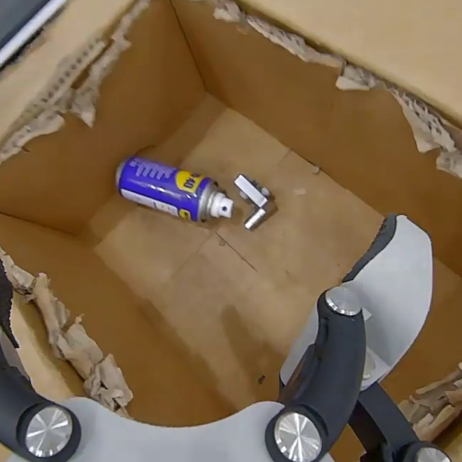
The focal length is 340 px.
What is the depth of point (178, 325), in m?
0.32
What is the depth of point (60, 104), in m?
0.26
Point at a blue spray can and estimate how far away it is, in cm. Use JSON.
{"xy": [178, 192], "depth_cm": 30.8}
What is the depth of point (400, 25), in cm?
17.6
